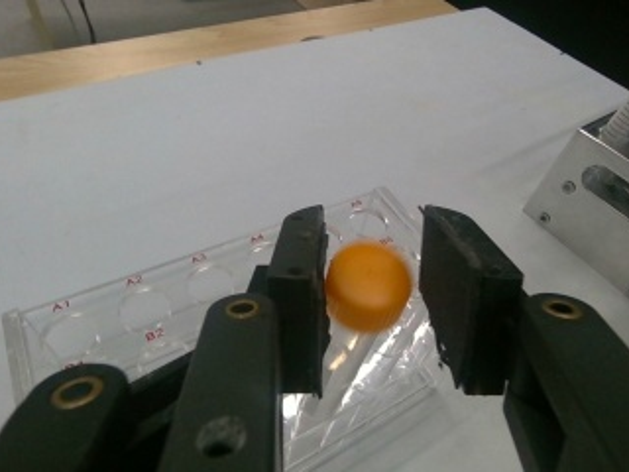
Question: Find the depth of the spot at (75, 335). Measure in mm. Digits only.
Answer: 140

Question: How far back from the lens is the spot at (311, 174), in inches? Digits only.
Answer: 12.0

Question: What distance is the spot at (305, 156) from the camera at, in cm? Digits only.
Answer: 31.8

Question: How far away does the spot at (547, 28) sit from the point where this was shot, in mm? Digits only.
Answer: 949

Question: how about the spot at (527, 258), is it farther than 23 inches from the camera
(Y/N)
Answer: N

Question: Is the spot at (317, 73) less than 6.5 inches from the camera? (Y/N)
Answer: N

